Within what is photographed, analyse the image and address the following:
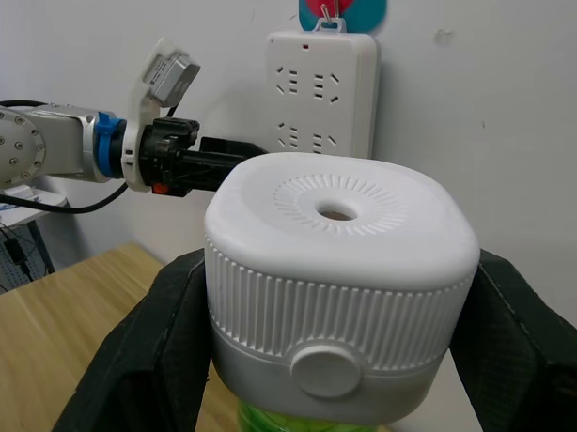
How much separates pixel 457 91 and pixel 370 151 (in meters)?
0.067

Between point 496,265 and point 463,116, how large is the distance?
0.602 feet

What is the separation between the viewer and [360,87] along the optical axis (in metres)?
0.240

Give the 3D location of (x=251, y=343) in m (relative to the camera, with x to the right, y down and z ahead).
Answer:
(-0.007, 0.024, 0.070)

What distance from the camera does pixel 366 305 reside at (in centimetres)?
6.2

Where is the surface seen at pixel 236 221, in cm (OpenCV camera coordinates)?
(-1.0, 0.1, 6.9)

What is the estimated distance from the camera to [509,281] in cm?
7.2

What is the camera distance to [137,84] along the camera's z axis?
26.7 cm

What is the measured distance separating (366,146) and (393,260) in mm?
205

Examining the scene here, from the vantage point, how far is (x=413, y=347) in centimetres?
6.7

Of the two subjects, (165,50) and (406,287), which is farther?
(165,50)

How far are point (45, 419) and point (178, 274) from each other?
446 mm

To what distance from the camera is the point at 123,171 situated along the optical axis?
0.945 ft

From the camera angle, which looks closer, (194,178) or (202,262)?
(202,262)

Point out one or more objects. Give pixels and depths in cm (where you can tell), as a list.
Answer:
- mosquito repellent heater (339,290): 6.2 cm
- green bottle (293,431)

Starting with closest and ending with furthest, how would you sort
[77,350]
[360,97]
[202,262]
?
[202,262]
[360,97]
[77,350]

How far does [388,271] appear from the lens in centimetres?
6.2

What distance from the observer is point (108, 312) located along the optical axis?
0.543 metres
